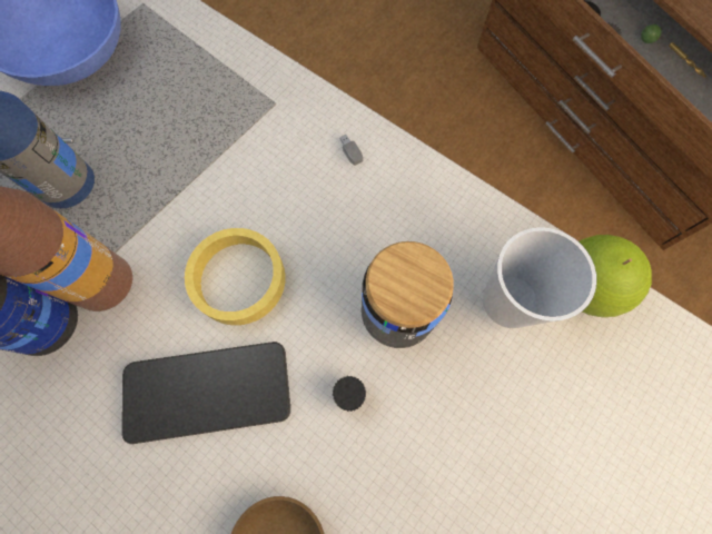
The straight-line distance between the surface at [57, 231] and the phone near [205, 393] is 0.181 m.
Between the phone near [205, 393] and the plug near [352, 150], the one lying at greater depth is the plug.
The segment joining the plug near [352, 150] and the cap near [349, 393] has a length of 0.252 m.
